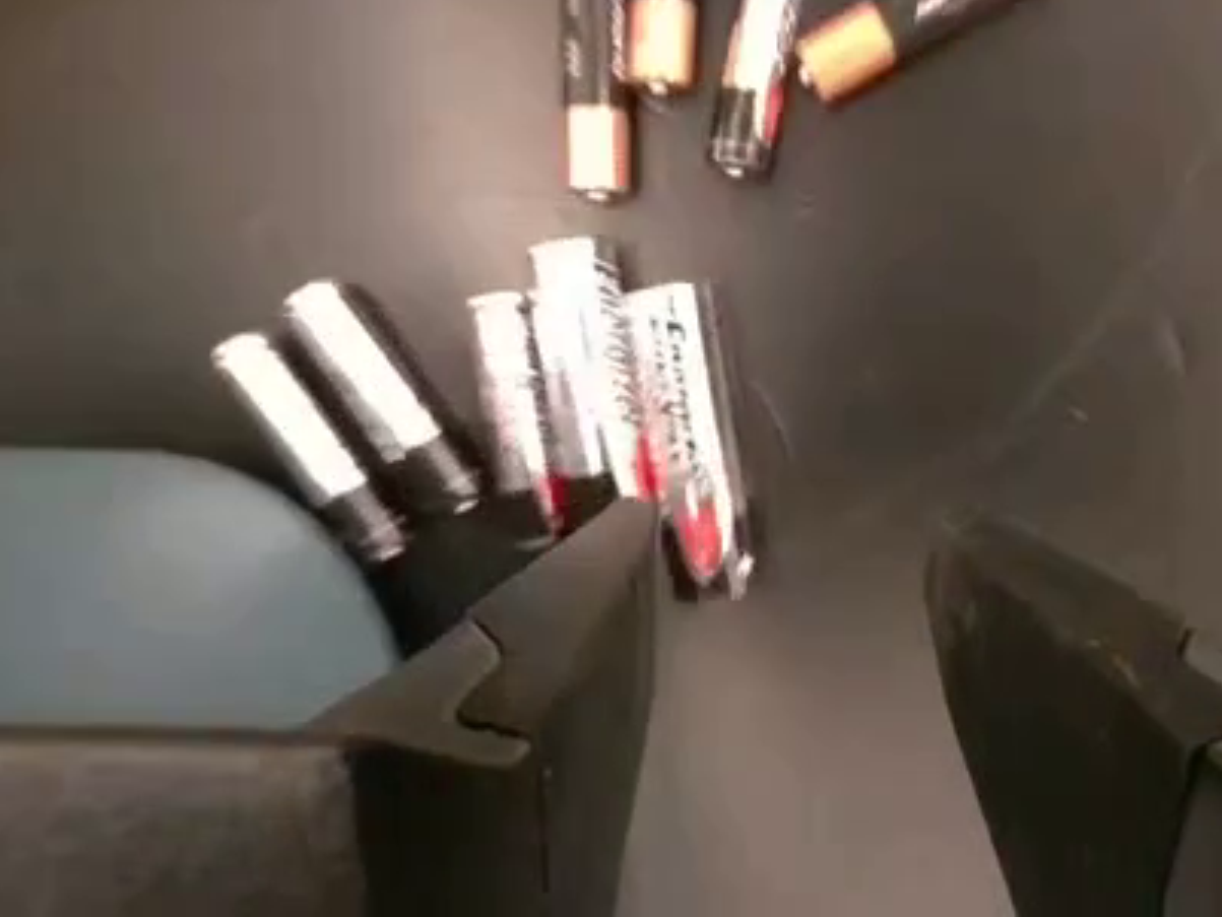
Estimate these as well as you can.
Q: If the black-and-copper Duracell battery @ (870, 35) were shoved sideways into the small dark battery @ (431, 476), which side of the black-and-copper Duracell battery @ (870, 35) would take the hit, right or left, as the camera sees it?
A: left
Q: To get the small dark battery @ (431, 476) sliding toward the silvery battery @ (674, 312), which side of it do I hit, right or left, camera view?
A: left
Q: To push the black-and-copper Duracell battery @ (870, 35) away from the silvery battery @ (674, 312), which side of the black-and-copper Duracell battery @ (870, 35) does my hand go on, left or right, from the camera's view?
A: left
